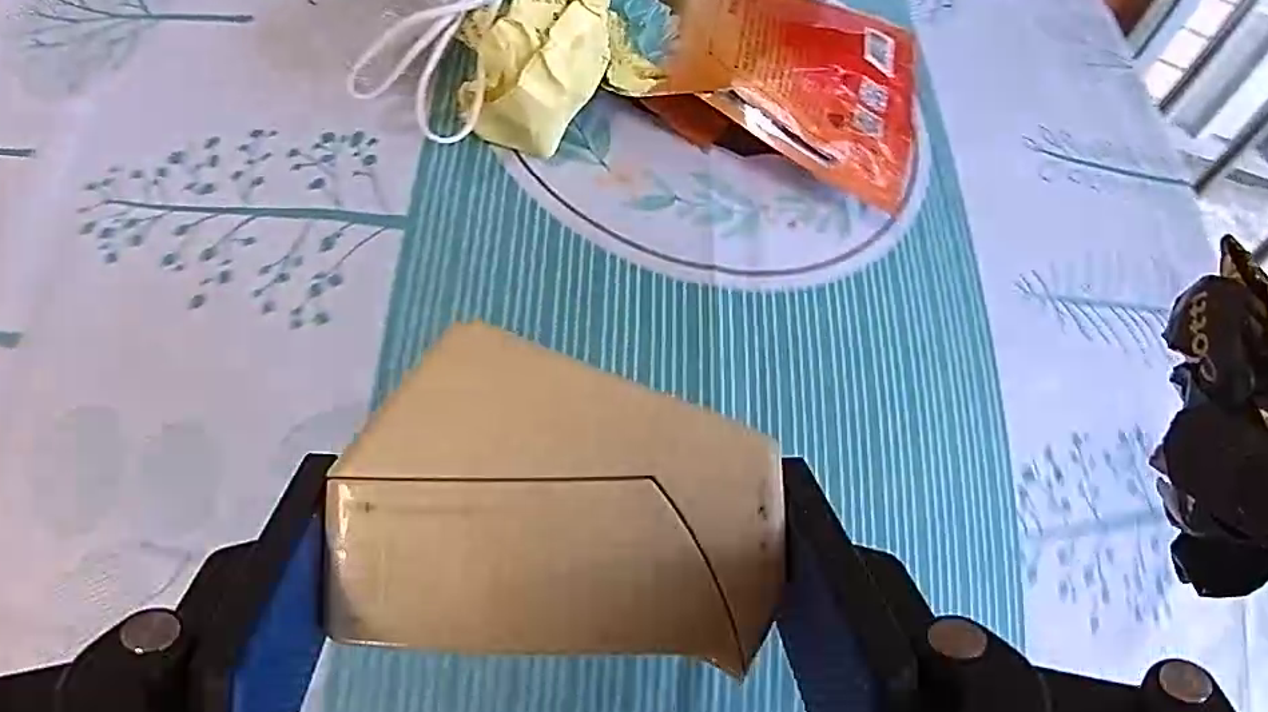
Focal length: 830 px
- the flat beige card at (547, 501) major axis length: 5.9 centimeters
